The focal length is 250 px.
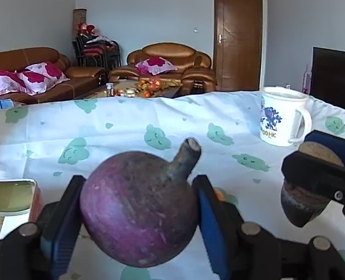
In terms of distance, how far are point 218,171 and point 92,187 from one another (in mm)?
282

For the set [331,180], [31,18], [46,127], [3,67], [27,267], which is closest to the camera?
[27,267]

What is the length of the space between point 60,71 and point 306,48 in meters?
3.133

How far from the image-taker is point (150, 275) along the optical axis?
0.189 m

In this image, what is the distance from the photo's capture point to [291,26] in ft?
9.568

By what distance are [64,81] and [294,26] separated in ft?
10.215

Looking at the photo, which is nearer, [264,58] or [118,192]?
[118,192]

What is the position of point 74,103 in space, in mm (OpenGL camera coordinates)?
(-180, 66, -432)

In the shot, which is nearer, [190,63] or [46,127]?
[46,127]

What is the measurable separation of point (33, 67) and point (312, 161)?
10.300ft

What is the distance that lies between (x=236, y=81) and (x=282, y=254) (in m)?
4.503

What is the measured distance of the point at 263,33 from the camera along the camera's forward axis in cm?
394.2

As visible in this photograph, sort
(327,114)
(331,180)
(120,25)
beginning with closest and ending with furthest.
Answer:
(331,180) → (327,114) → (120,25)

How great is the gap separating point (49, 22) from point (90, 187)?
4.246 m

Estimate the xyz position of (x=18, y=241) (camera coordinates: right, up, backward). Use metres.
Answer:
(-0.048, -0.034, -0.065)

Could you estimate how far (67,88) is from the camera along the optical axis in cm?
260.4

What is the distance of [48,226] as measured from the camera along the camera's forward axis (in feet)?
0.246

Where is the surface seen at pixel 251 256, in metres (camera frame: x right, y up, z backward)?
(0.026, -0.037, -0.072)

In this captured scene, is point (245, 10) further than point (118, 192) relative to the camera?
Yes

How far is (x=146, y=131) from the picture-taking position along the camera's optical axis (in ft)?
1.490

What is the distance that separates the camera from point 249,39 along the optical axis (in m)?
4.020

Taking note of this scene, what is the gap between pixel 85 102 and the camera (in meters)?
0.441

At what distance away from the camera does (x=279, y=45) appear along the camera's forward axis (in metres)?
3.407
